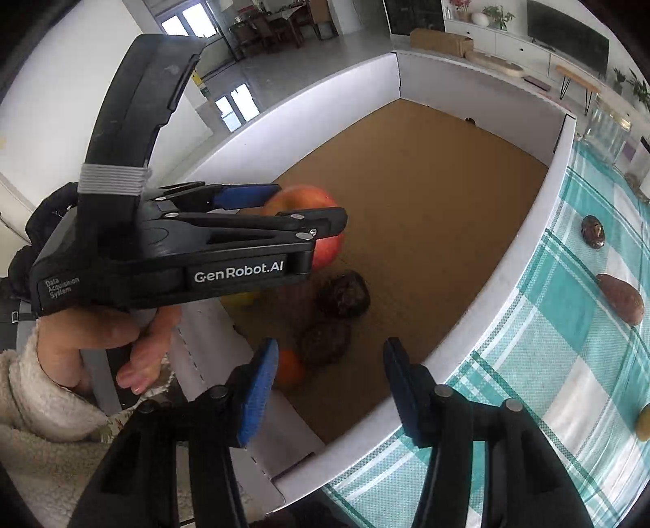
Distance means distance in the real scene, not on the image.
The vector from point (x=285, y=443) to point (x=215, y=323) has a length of 130mm.
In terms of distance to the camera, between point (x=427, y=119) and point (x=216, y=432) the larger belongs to point (x=427, y=119).
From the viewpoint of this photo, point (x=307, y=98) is 262mm away.
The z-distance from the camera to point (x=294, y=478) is 96mm.
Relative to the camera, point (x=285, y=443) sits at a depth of 140mm.
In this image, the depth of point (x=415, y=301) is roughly 212mm.
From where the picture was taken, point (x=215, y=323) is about 218mm away.
